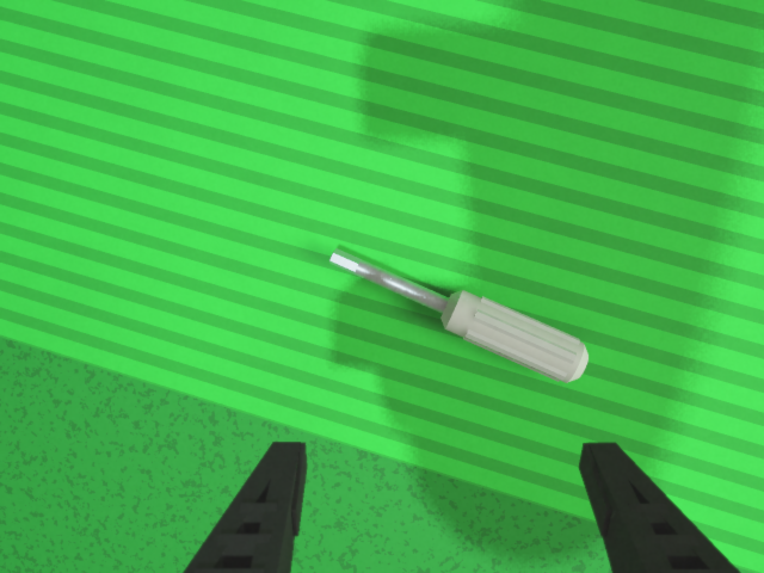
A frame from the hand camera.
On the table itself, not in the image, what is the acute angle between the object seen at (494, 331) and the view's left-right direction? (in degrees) 23 degrees
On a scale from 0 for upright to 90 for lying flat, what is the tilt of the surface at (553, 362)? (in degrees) 83 degrees
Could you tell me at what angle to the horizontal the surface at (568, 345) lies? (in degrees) 53 degrees
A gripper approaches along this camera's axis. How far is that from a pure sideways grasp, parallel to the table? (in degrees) 77 degrees
